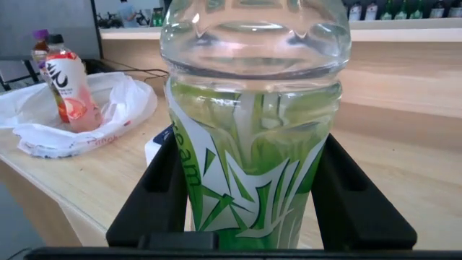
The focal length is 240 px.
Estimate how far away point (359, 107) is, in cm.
52.4
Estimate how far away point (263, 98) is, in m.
0.070
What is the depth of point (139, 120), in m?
0.537
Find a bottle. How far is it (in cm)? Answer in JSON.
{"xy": [257, 144], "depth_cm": 7.5}
